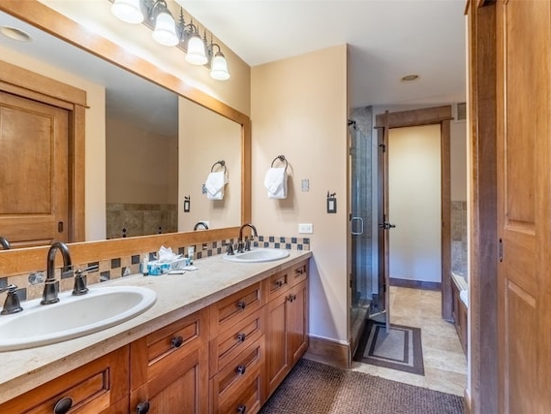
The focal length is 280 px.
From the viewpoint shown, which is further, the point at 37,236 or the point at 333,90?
the point at 333,90

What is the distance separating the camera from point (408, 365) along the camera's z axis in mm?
2140

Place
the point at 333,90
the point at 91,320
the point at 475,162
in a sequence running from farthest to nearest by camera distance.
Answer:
the point at 333,90, the point at 475,162, the point at 91,320

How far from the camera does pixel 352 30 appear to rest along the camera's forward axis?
203cm

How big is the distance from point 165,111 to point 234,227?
1.02m

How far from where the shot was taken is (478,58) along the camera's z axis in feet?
4.43

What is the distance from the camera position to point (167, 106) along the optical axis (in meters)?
1.86

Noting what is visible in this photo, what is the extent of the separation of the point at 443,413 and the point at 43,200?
2.41 metres

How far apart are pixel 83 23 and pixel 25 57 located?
0.32 meters

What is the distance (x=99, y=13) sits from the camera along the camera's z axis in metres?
1.41

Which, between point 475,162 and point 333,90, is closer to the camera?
point 475,162

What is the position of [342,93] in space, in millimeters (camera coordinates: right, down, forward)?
(526, -885, 2174)

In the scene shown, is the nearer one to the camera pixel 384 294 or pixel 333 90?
pixel 333 90

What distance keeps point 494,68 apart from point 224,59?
65.0 inches

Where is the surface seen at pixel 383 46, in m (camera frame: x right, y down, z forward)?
(0.87, -1.28, 2.21)

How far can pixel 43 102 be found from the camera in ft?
4.16

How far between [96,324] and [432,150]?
4556mm

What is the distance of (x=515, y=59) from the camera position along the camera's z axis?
1.06 metres

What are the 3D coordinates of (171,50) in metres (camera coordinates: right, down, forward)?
(-0.66, -1.00, 1.83)

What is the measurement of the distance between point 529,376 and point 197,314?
1200 mm

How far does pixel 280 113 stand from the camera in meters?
2.44

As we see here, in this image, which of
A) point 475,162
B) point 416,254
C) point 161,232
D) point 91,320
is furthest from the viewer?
point 416,254

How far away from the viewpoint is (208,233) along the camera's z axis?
2120mm
